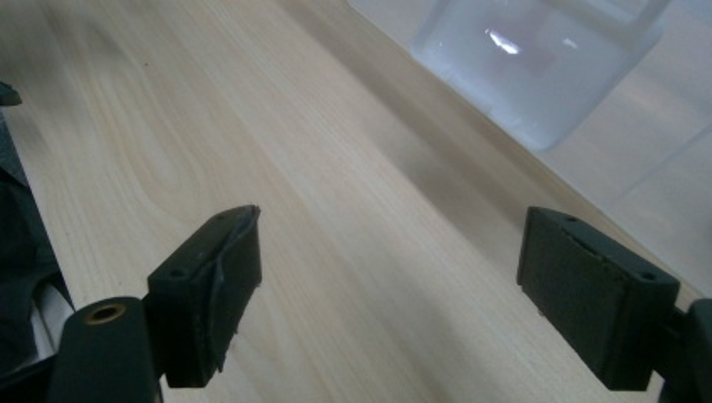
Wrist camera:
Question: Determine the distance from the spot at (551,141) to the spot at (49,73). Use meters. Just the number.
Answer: 0.284

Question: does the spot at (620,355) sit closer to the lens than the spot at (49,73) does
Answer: Yes

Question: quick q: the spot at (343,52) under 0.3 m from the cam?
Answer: Yes

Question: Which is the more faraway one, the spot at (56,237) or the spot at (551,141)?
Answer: spot at (56,237)

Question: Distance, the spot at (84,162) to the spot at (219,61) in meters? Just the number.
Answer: 0.094

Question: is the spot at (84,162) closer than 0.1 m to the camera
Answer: No

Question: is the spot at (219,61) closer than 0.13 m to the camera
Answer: No

